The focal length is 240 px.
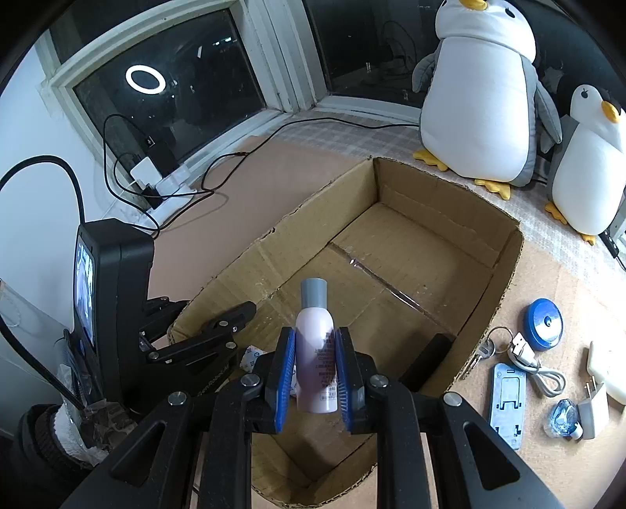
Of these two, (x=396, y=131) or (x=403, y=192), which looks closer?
(x=403, y=192)

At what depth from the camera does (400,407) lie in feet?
0.204

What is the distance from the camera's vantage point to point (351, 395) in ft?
0.236

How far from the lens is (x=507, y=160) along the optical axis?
199mm

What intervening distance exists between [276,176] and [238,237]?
0.122 metres

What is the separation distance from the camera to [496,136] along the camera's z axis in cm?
18.5

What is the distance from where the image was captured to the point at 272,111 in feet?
1.605

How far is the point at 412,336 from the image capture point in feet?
0.587

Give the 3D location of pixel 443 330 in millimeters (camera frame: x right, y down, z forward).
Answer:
(105, 47, 173)

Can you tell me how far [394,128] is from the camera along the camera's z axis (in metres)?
0.368

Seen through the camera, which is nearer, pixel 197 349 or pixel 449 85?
pixel 197 349

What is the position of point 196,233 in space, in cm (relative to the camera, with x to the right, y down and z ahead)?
(-17.2, -5.7, 32.2)

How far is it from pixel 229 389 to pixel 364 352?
134 mm

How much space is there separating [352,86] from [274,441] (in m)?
0.618

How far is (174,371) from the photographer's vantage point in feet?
0.383

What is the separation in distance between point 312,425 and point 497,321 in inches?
7.12

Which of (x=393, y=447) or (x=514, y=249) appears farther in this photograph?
(x=514, y=249)

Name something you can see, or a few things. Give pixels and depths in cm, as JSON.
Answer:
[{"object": "cardboard box", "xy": [504, 274], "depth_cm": 13.9}, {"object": "pink bottle", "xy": [315, 352], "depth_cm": 11.3}]
